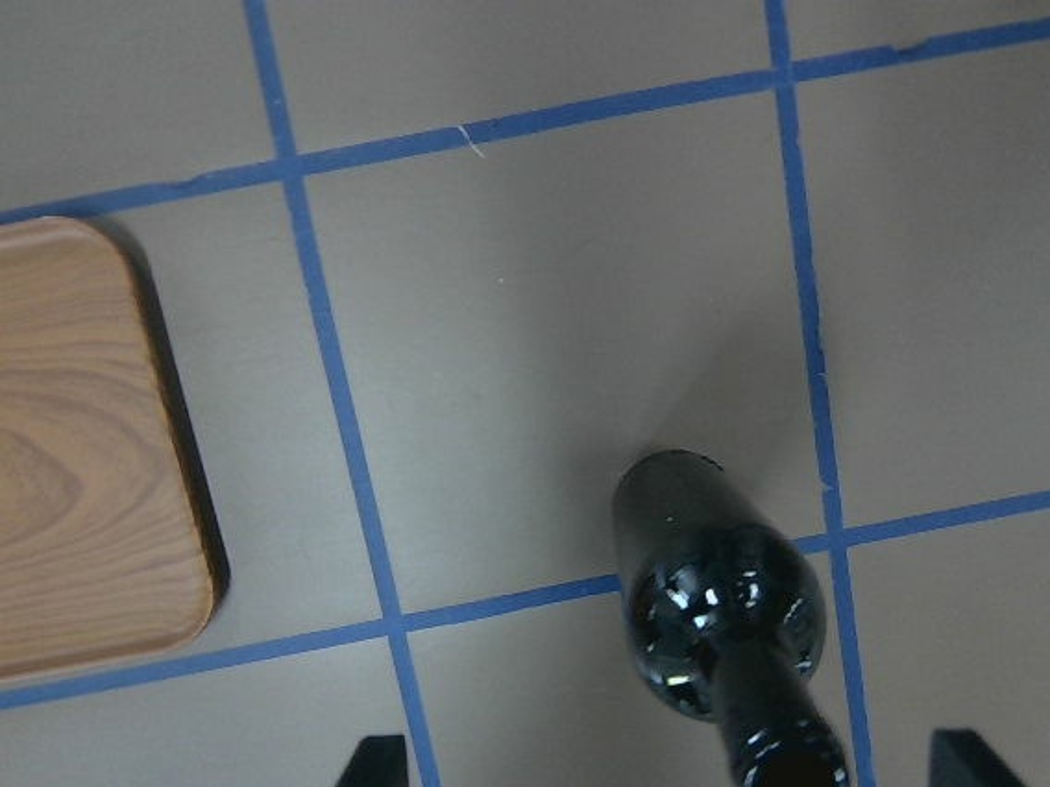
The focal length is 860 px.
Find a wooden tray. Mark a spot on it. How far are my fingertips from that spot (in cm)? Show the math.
Where the fingertips would meet: at (663, 753), depth ≈ 16.0 cm
Wooden tray: at (113, 562), depth ≈ 44.7 cm
Forward = object depth − fingertip depth = 44.7 − 16.0 = 28.7 cm
Right of the fingertips ≈ -26.4 cm
Down from the fingertips ≈ 0.3 cm
Distance = √(forward² + right² + down²) = √(28.7² + (-26.4)² + 0.3²) = 39.0 cm
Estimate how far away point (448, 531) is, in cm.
45.2
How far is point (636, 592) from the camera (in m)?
0.312
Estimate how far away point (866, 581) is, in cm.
46.7
